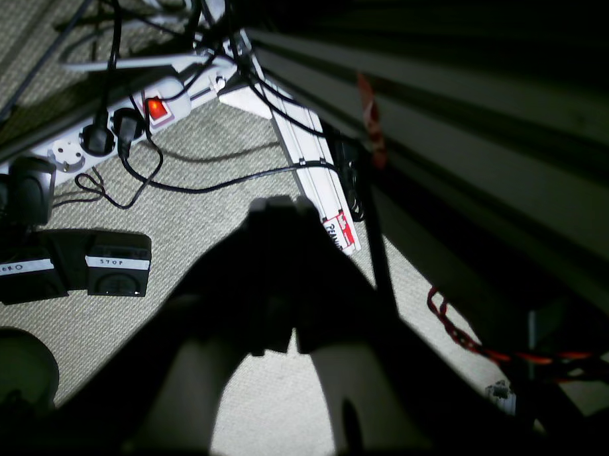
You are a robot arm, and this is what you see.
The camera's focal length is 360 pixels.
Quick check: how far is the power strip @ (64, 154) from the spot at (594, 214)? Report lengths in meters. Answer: 0.546
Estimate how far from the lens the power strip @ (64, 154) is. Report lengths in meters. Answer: 0.458
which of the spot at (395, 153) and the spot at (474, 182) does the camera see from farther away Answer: spot at (395, 153)
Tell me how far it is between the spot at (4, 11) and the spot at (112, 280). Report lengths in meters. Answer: 0.387
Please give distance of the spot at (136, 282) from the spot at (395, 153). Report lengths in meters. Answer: 0.552
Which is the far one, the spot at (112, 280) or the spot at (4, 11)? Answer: spot at (112, 280)
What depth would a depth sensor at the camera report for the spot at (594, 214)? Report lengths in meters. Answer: 0.080
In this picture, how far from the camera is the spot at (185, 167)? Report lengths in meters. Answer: 0.557
